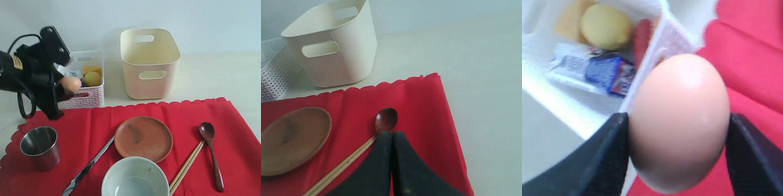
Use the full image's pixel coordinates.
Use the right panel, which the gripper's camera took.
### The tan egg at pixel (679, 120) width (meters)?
about 0.04 meters

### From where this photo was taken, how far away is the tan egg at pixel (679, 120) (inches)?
about 4 inches

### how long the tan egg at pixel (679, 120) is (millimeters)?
about 55 millimeters

